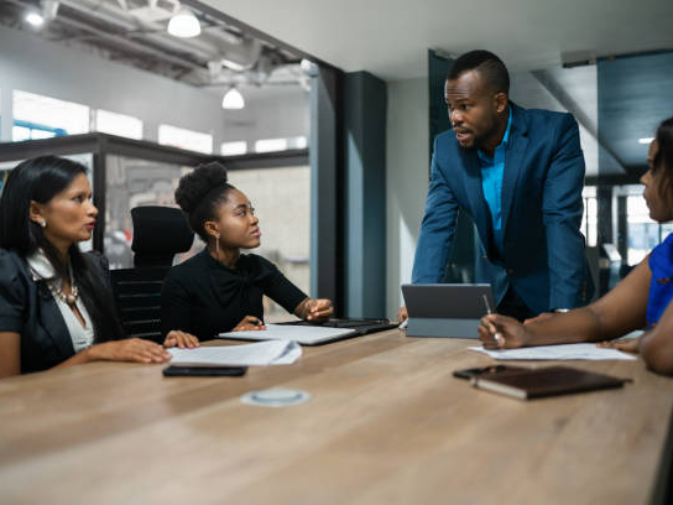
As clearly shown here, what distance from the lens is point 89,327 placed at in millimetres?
1765

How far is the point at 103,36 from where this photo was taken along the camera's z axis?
331 inches

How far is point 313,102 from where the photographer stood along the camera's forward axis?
17.4 ft

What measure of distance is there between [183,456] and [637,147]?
15.9 feet

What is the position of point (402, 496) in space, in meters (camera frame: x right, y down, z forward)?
(0.06, 0.24, 0.62)

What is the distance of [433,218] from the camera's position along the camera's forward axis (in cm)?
245

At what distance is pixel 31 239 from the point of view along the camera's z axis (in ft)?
5.44

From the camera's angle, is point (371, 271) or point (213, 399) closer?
point (213, 399)

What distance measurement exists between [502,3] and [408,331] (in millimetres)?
2820

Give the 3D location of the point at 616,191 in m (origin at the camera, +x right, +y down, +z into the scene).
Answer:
(2.16, -0.47, 4.91)

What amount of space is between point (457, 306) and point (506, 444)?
0.99 metres

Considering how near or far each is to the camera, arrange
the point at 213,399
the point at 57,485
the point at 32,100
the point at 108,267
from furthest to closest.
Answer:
1. the point at 32,100
2. the point at 108,267
3. the point at 213,399
4. the point at 57,485

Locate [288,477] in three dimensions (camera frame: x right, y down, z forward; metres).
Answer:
(-0.05, 0.24, 0.67)

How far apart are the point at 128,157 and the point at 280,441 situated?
4.67 meters

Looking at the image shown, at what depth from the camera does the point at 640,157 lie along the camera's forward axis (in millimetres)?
4866

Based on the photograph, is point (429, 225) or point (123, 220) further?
point (123, 220)

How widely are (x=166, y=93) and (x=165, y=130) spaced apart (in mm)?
583

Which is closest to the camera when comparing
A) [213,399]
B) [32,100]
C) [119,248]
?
[213,399]

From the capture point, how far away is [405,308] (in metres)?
1.97

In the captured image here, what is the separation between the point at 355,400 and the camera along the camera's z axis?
1010 millimetres

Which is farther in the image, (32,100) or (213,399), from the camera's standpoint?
(32,100)

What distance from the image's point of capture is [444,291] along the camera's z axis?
1.72 m

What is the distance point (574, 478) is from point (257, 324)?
1.51m
